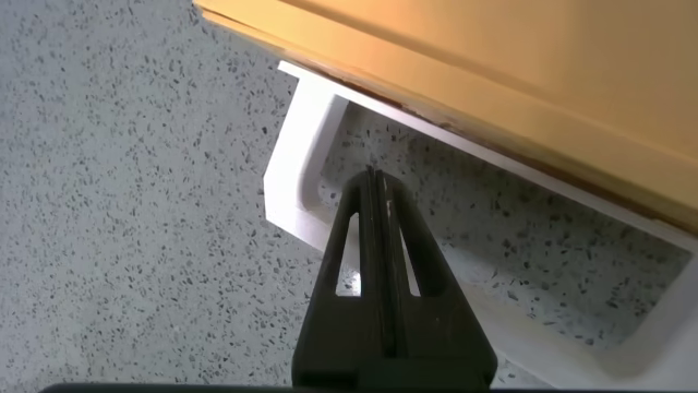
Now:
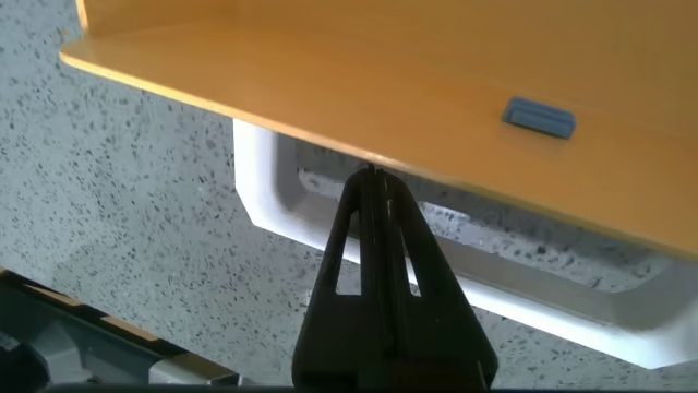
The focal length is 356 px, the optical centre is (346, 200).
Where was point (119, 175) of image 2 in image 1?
[115, 355]
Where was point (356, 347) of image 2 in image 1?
on the gripper
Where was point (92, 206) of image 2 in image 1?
[82, 371]
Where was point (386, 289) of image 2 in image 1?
on the gripper
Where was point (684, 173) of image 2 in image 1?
out of view
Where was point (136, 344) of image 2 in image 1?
out of view
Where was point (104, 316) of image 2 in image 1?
out of view
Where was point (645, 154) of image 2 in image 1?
out of view
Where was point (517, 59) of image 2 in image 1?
hidden
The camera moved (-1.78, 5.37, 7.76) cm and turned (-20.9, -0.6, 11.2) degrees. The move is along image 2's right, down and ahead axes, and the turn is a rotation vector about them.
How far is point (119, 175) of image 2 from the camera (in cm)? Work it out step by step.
Same point in image 1: (115, 355)
Lens distortion: small
With the camera's turn undone = (115, 355) rotated by (20.9, 0.6, -11.2) degrees = (162, 253)
Shift in y = 253 - 175 = 78 px
Pixels from centre = 253 - 200 = 53 px
Depth = (focal length * move down - pixels from centre * move ahead) / shift = (356 * 5.37 - 53 * 7.76) / 78 = (1911.72 - 411.28) / 78 = 1500.44 / 78 = 19.2 cm
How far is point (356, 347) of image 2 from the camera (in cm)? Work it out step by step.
Same point in image 1: it moves with the camera, so can't triangulate
Depth by eye ≈ 7.3 cm
